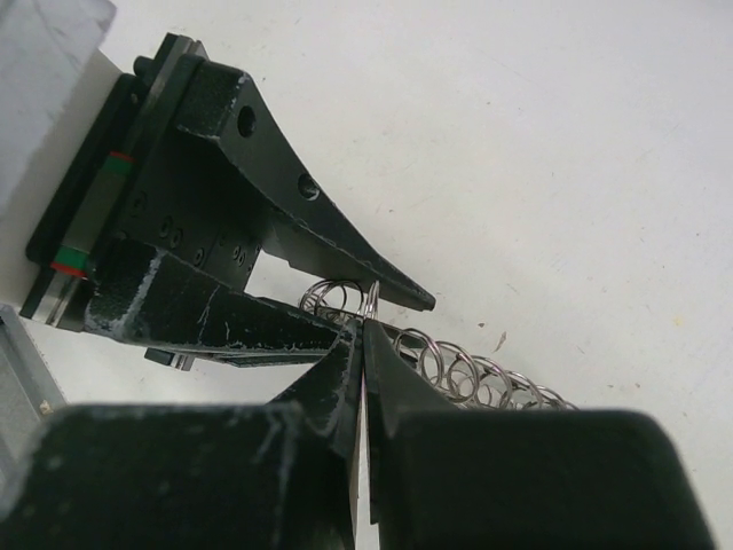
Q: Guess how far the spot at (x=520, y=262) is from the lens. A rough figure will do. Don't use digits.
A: Three hundred eighteen millimetres
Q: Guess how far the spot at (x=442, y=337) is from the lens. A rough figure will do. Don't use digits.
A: Two hundred ninety-four millimetres
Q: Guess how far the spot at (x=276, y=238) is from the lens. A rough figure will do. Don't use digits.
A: One hundred sixty-one millimetres
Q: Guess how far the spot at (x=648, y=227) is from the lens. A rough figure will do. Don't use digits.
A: Three hundred twenty-eight millimetres
